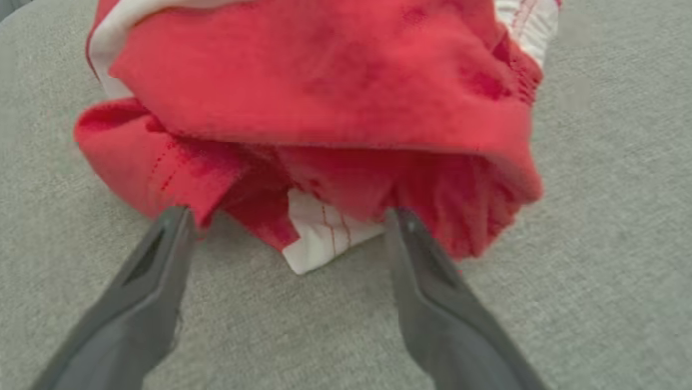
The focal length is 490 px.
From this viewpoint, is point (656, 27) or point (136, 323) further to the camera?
point (656, 27)

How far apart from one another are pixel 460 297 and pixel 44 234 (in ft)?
0.513

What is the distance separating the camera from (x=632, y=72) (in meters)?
0.240

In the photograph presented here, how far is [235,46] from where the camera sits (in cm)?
12.4

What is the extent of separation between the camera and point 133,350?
0.251ft

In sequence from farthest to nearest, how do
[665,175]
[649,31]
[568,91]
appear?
[649,31] > [568,91] > [665,175]

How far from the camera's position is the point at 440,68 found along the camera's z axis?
10.5 cm

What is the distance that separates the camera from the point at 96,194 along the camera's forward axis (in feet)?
0.579

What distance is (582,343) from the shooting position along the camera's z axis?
0.480ft

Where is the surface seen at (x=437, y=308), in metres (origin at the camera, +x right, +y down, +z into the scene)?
(0.015, 0.019, 0.086)

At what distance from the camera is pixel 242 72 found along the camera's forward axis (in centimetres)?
12.2

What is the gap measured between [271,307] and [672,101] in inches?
7.61

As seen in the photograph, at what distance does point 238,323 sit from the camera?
14.3 centimetres

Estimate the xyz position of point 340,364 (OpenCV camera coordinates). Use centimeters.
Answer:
(-0.2, 4.6, 13.6)

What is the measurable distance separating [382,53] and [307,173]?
0.127 ft

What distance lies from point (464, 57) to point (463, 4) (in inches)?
0.62

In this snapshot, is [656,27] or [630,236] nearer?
[630,236]

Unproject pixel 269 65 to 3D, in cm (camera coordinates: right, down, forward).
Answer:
(-1.9, -3.2, 11.9)

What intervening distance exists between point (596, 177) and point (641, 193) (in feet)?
0.049

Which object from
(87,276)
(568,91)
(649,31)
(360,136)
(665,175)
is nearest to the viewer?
(360,136)

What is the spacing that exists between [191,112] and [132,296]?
0.057 m

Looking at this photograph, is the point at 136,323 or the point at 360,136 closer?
the point at 136,323

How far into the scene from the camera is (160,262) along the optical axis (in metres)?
0.089
